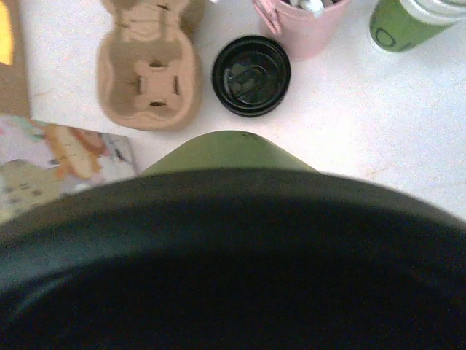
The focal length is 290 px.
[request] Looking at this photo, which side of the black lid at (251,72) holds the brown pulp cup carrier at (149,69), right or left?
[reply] left
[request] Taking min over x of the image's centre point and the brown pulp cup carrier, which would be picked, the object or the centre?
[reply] the object
